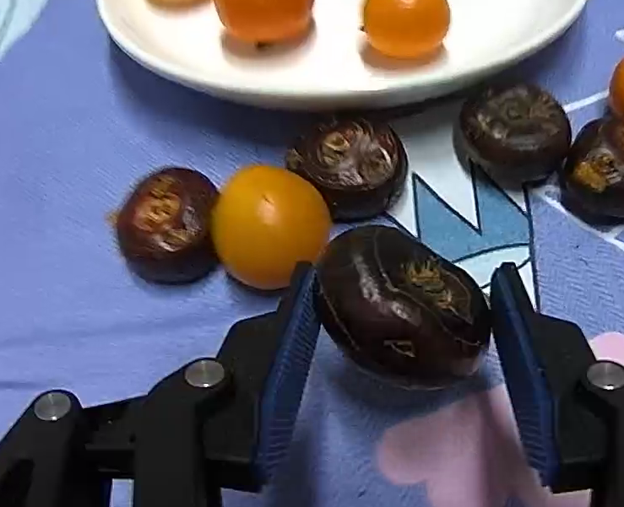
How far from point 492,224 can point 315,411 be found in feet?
0.285

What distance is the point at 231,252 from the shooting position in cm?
15.3

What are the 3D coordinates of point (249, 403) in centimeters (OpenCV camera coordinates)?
(-1.1, 2.5, 8.4)

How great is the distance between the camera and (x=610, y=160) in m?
0.153

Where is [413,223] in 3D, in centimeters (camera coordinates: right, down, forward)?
(3.5, -1.0, 17.8)

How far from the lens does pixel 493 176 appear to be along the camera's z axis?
174 mm

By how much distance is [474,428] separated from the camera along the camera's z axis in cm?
14.1

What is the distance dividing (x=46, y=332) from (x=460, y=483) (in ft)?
0.481

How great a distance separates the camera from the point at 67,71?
24.2cm

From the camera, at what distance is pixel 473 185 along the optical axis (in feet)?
0.595

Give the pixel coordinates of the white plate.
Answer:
(547, 8)

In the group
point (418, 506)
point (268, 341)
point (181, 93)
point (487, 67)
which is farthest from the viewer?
point (181, 93)

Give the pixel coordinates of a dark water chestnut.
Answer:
(404, 308)

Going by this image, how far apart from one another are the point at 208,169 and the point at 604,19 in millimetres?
208

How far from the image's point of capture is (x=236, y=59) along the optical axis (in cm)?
21.6

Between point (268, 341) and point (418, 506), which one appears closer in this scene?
point (268, 341)

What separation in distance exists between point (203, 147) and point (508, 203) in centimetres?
12.1

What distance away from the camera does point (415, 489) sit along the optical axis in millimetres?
136

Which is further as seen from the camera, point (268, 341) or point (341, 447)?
point (341, 447)
